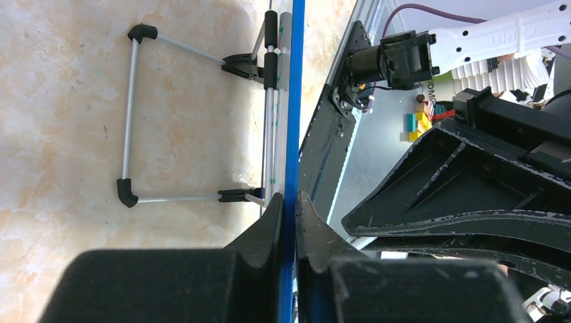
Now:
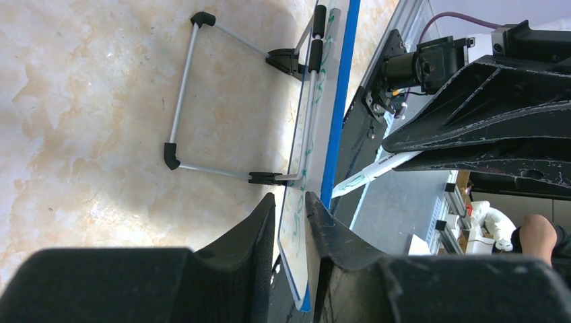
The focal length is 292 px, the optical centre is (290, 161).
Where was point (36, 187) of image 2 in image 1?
out of view
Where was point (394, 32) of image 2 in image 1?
[357, 24]
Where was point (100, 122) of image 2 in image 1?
[27, 164]
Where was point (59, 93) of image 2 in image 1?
out of view
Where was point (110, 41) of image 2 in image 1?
[27, 66]
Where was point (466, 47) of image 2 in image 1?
[428, 44]
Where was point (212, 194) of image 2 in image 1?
[174, 222]
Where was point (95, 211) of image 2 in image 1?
[33, 267]
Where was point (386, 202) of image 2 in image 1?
[359, 197]
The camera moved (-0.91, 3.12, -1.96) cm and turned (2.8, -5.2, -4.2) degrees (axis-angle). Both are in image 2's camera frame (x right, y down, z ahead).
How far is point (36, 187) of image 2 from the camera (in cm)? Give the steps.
Match in image 1: out of view, so can't triangulate
Depth by eye ≈ 20.6 cm
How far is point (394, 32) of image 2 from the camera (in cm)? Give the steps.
Match in image 1: (357, 24)
Lens distortion: small
Without the rotation = (357, 24) rotated by (-2.8, 5.2, 4.2) degrees = (393, 44)
Parallax in y = 44 - 32 = 12 px
Pixels from centre = 44 - 161 = -117 px
Depth = (focal length * move down - pixels from centre * move ahead) / parallax = (292 * 3.12 - (-117) * (-1.96)) / 12 = (911.04 - 229.32) / 12 = 681.72 / 12 = 56.8 cm
